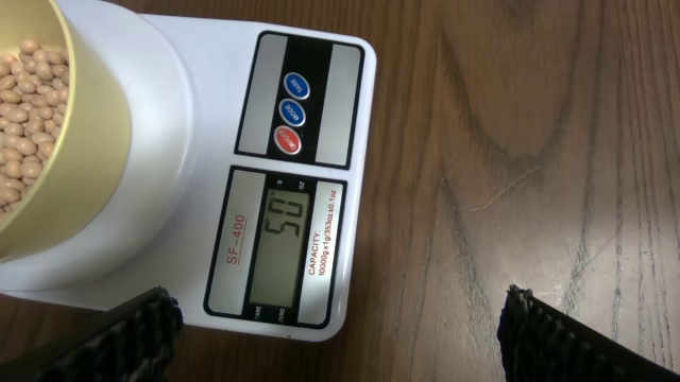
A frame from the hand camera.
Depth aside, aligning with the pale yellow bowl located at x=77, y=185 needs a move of 9.0 cm left and 2.3 cm up.
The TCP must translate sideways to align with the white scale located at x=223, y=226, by 5.4 cm left.
